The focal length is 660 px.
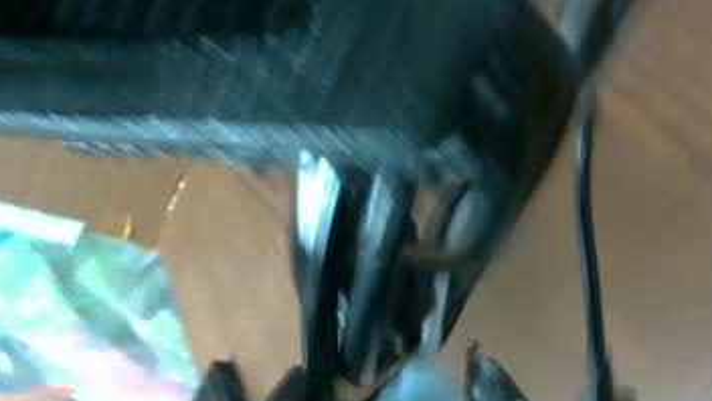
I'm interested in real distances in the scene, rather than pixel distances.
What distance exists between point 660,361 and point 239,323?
469mm

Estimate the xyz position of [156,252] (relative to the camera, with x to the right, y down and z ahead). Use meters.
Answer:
(-0.305, 0.079, 1.020)

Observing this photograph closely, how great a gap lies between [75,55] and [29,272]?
99.6 cm

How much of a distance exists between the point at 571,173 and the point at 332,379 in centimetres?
33.3

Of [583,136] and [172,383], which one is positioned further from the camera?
[172,383]

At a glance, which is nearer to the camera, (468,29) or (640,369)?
(468,29)

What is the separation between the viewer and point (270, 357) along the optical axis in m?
0.629

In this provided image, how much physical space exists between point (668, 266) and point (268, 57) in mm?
320

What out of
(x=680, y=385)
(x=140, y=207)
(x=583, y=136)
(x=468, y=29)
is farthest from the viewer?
(x=140, y=207)

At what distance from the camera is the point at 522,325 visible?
39.5 centimetres

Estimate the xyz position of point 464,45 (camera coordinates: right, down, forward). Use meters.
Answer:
(0.009, -0.012, 0.052)

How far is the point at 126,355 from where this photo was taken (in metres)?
1.086

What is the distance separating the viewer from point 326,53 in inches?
2.24

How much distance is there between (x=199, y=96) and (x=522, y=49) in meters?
0.030

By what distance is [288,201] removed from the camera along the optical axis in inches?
27.02

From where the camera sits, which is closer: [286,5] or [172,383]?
[286,5]

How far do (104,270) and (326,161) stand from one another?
1.019 m

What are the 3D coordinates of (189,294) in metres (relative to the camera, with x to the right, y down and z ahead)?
(-0.208, 0.118, 0.833)

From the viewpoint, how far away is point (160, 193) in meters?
0.977

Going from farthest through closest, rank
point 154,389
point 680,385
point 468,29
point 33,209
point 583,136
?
point 154,389, point 33,209, point 583,136, point 680,385, point 468,29

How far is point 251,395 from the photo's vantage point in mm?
637

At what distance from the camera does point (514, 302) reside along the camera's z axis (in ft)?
1.326

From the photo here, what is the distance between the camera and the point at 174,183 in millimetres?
975
